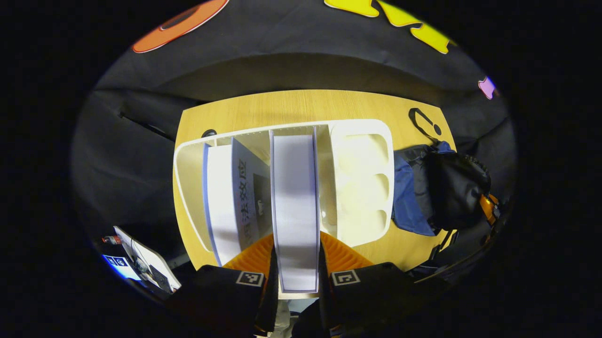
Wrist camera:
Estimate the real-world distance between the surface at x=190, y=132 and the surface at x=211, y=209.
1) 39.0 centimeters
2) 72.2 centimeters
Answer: 1
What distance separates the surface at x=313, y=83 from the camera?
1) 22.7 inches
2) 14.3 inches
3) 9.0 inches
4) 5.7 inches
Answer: 2
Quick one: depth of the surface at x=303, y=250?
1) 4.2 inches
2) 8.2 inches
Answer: 1
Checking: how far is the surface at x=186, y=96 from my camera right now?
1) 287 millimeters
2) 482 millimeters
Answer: 1
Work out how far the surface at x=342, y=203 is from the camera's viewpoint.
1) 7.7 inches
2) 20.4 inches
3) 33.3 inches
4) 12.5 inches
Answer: 1
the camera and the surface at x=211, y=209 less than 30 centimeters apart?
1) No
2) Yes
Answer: 2
